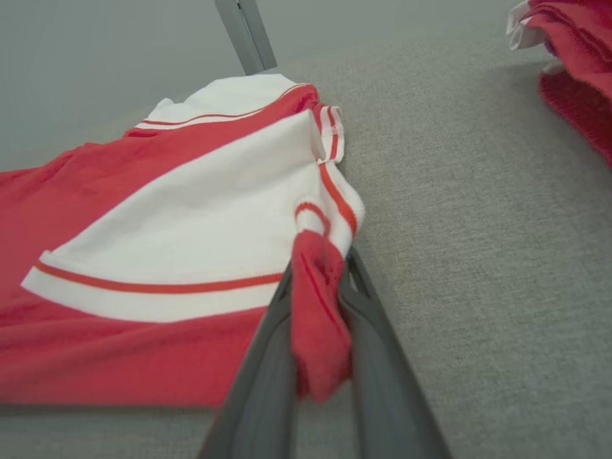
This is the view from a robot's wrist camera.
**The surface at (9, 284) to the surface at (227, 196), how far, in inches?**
6.0 in.

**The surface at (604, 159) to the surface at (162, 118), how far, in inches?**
12.0 in.

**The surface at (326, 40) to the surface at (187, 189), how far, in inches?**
22.5 in.

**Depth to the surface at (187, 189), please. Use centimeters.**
18.2 cm.

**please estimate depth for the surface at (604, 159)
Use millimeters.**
144 mm.

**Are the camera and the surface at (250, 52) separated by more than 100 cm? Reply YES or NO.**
NO.

